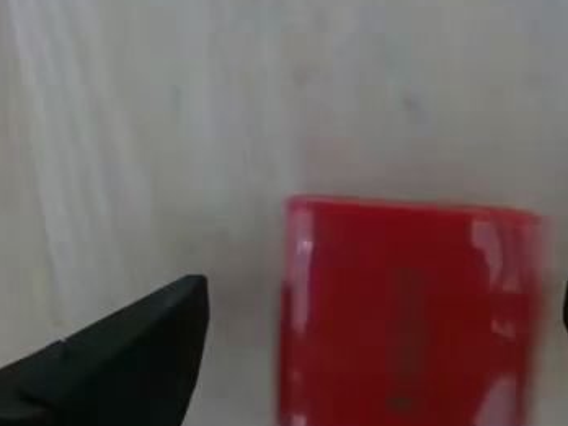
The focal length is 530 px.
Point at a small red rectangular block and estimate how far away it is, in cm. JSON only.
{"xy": [407, 333], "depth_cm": 8.9}
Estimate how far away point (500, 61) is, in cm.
11.0
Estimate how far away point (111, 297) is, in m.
0.119
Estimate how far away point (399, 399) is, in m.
0.090
